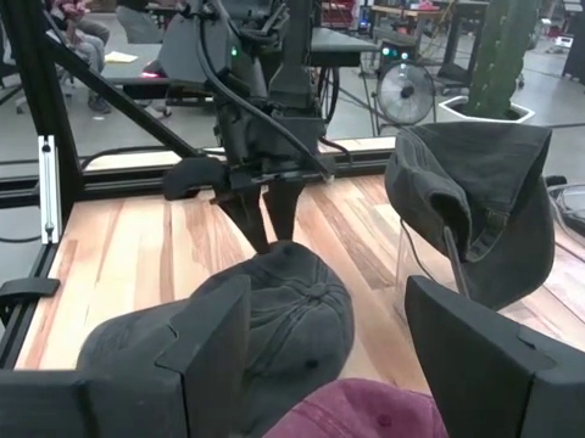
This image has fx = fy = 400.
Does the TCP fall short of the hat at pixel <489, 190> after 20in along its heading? nope
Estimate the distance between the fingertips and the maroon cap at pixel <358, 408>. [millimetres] 169mm
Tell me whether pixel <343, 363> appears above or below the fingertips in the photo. below
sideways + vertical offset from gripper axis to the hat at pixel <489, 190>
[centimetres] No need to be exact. right: 19cm, down: 5cm
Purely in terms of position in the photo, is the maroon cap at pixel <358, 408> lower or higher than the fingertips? lower
